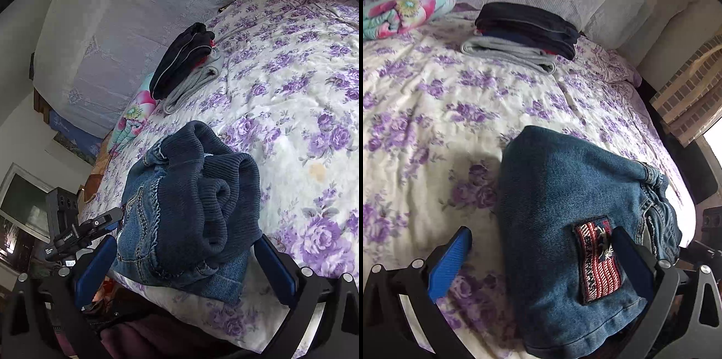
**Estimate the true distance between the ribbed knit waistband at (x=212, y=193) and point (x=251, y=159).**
43 mm.

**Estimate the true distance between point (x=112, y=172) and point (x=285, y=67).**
808 mm.

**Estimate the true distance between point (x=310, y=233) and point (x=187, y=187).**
88 mm.

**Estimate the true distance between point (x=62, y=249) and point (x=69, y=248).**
13 mm.

